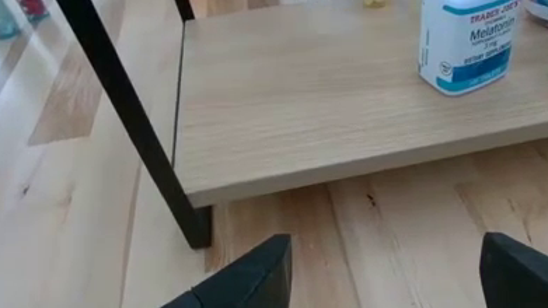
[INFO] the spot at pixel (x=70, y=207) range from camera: 31.7 cm
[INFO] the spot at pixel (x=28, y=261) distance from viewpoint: 28.9 cm
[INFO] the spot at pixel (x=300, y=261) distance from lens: 25.4 cm
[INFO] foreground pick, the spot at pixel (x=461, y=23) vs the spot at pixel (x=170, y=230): the spot at pixel (x=461, y=23)
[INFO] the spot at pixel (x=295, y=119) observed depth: 27.3 cm
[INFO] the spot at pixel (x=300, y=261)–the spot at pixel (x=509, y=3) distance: 18.0 cm
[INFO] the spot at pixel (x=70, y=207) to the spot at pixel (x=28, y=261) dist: 4.1 cm
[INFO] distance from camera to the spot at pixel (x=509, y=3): 23.2 cm
